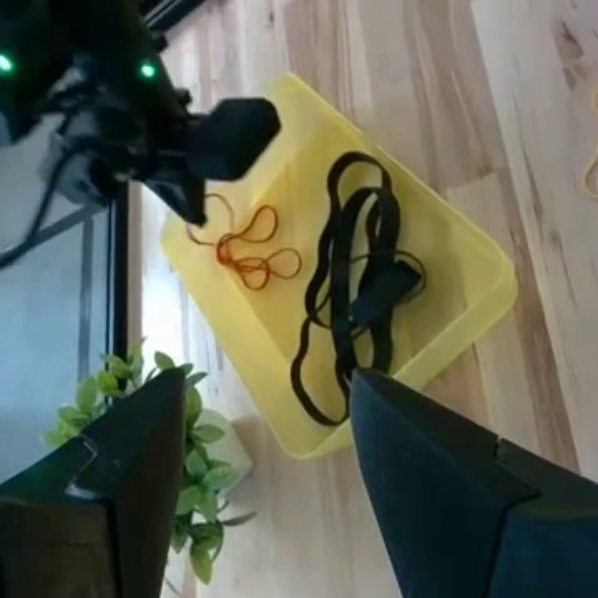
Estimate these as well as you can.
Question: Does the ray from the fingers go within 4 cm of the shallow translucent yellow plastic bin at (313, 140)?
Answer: No

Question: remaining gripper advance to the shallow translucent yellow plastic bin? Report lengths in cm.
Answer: 40.2

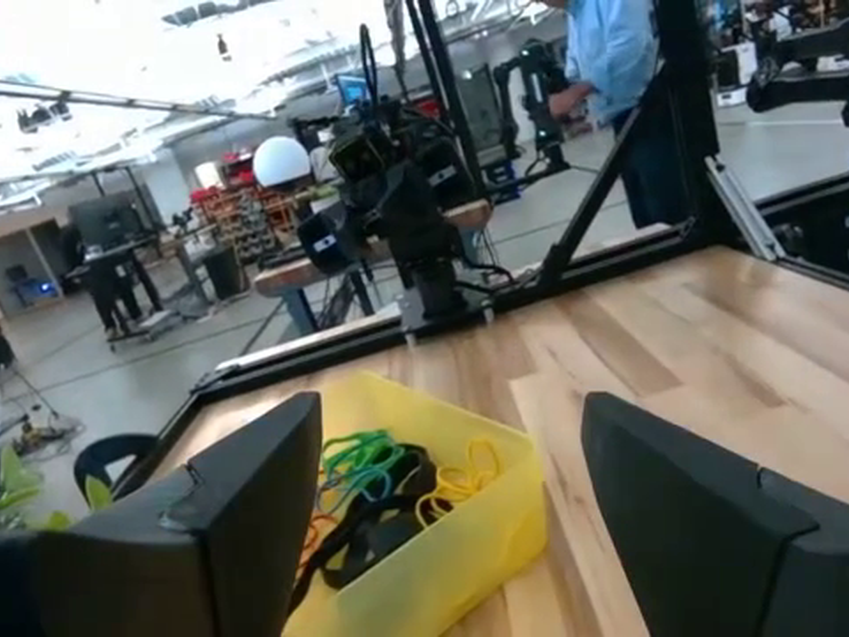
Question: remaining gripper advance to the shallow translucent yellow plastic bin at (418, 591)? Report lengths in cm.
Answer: 13.5

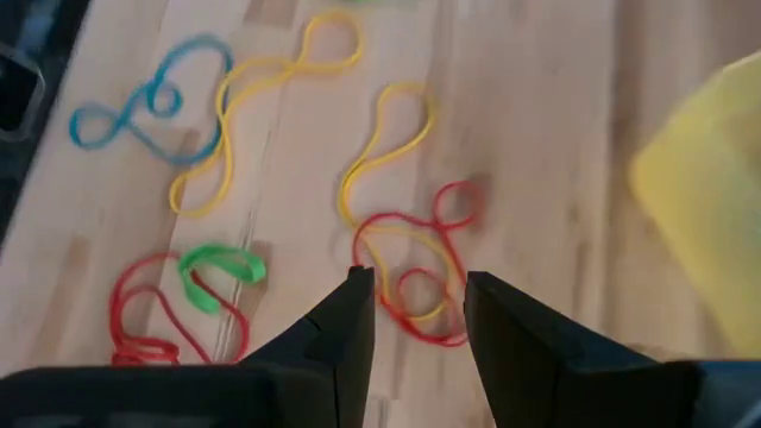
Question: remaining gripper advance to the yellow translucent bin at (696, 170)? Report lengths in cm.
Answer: 9.5

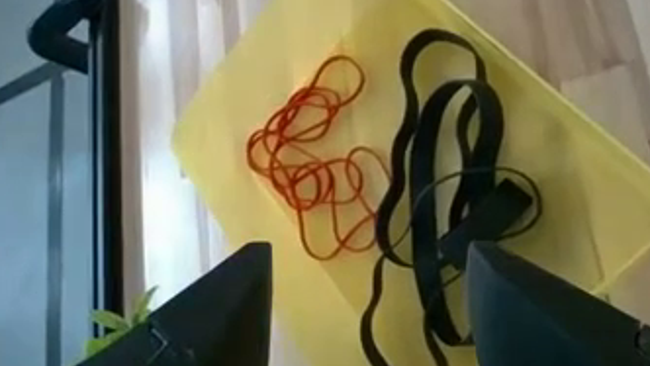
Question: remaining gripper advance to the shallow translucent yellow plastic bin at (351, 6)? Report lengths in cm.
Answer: 33.5

